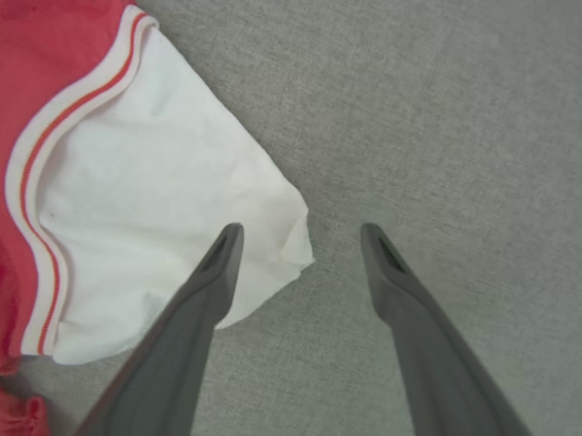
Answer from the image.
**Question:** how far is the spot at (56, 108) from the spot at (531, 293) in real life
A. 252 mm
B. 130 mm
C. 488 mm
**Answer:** A.

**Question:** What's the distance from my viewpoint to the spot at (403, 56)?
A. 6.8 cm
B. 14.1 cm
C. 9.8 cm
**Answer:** B.

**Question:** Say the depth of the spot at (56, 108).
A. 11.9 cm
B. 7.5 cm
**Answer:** A.

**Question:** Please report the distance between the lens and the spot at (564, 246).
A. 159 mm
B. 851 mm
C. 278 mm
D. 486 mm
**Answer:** A.

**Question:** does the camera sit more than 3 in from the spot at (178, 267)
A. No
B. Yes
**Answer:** B.

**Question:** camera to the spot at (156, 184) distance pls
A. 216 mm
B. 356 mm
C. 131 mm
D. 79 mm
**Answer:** C.

